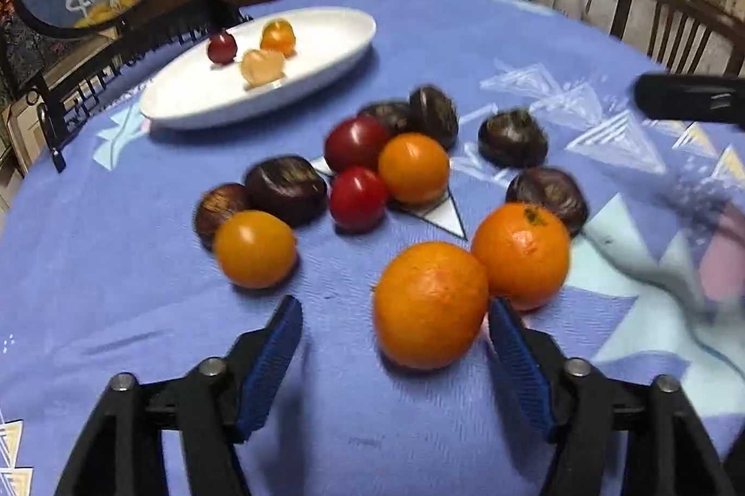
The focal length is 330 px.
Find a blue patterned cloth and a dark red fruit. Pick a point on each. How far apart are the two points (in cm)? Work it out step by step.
Blue patterned cloth: pixel (367, 466), depth: about 9.8 cm
Dark red fruit: pixel (358, 195), depth: about 15.6 cm
Difference across the image: about 10.3 cm
Depth difference = 15.6 - 9.8 = 5.8 cm
Straight-line distance = sqrt(difference across the image^2 + depth difference^2) = sqrt(10.3^2 + 5.8^2) = 11.8 cm
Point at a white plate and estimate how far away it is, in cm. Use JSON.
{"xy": [196, 92], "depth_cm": 29.7}
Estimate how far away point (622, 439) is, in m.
0.086
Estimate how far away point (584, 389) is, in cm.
6.2
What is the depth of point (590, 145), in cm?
20.9
